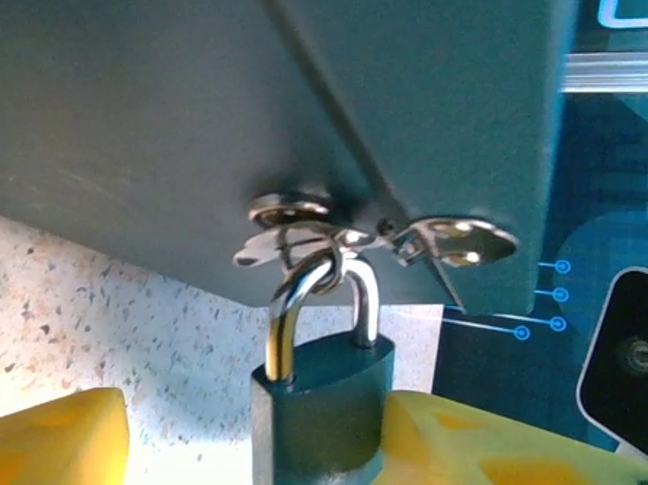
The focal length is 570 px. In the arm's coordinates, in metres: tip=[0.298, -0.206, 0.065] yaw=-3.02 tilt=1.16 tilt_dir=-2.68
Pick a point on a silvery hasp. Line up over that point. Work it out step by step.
Silvery hasp: at (363, 233)
Going straight down, the gripper lands at: (253, 418)
Offset right in the image ≈ 0.001 m
Offset up in the image ≈ 0.032 m
Image right, in the arm's axes = (cos(yaw), sin(yaw)) = (cos(-3.02), sin(-3.02)) = (-0.993, -0.121)
Image up, in the arm's axes = (-sin(yaw), cos(yaw)) = (0.121, -0.993)
Move = offset right * image right + offset up * image up = 0.001 * (-0.993, -0.121) + 0.032 * (0.121, -0.993) = (0.003, -0.032) m
New position = tip + move = (0.298, -0.206) + (0.003, -0.032) = (0.301, -0.238) m
Length of the move = sqrt(0.003^2 + (-0.032)^2) = 0.032 m
Already lined up (within 0.02 m)? 0.032 >= 0.02, so no
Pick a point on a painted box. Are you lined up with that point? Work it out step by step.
Painted box: at (146, 53)
Going straight down, the gripper lands at: (253, 418)
Offset right in the image ≈ -0.039 m
Offset up in the image ≈ 0.054 m
Image right, in the arm's axes = (cos(yaw), sin(yaw)) = (cos(-3.02), sin(-3.02)) = (-0.993, -0.121)
Image up, in the arm's axes = (-sin(yaw), cos(yaw)) = (0.121, -0.993)
Move = offset right * image right + offset up * image up = -0.039 * (-0.993, -0.121) + 0.054 * (0.121, -0.993) = (0.045, -0.049) m
New position = tip + move = (0.298, -0.206) + (0.045, -0.049) = (0.343, -0.255) m
Length of the move = sqrt(0.045^2 + (-0.049)^2) = 0.067 m
Lined up (within 0.02 m)? 0.067 >= 0.02, so no
